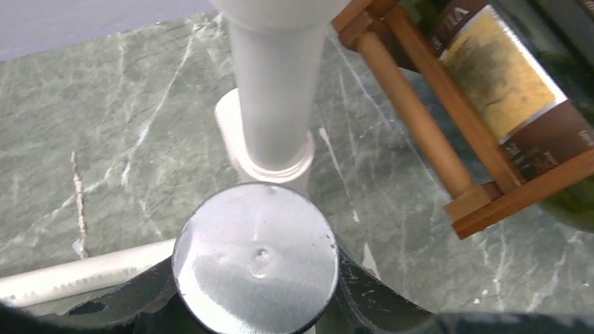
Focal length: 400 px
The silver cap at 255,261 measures 3.3 centimeters across.
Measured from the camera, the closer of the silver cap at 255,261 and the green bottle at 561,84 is the silver cap.
